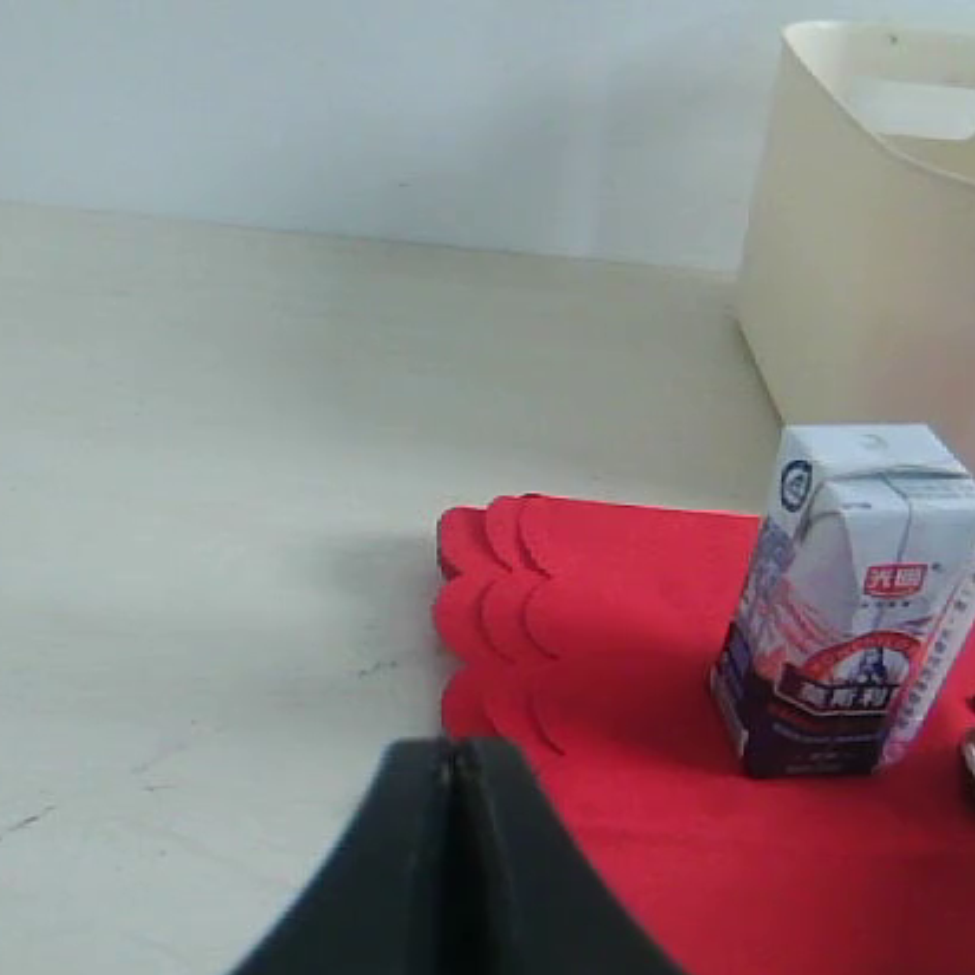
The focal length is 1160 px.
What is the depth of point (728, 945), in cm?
30.3
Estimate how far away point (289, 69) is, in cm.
62.7
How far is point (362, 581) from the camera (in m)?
0.42
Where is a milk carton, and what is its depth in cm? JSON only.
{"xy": [877, 525], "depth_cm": 29.1}
